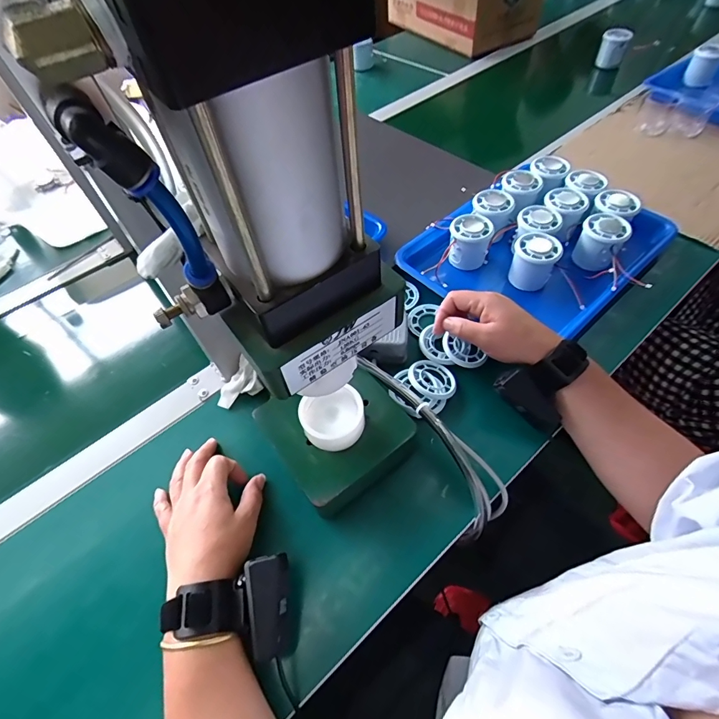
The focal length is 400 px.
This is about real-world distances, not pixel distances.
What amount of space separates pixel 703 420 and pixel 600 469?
18.62 inches

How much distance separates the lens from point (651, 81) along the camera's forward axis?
0.909 metres

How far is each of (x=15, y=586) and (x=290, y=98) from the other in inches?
19.50

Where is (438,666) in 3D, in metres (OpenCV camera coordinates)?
(0.096, 0.369, 0.478)

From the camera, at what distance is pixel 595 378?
16.10 inches

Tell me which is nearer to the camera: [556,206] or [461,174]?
[556,206]

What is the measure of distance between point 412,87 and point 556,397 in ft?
3.177

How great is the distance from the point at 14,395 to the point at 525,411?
1.219 m

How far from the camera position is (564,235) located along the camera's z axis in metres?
0.572

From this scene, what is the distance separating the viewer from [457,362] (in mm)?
478

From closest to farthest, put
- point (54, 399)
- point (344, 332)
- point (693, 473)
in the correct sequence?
point (344, 332), point (693, 473), point (54, 399)

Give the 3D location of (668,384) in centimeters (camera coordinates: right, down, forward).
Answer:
(60.1, 4.9, 77.2)

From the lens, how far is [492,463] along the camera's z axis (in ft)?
1.452

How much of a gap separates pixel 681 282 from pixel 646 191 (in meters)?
0.318

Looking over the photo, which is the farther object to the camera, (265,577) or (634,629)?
(265,577)

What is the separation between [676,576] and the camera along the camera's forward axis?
25.9 centimetres

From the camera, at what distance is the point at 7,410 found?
1.026 metres

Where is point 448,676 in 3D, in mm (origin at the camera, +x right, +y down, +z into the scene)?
(96, 341, 427)

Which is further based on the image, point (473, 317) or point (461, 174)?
point (461, 174)

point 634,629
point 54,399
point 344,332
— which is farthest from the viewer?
point 54,399

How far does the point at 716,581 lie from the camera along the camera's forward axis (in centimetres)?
24.3

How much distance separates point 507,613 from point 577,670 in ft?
0.396

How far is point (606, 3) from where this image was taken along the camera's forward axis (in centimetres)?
142.3
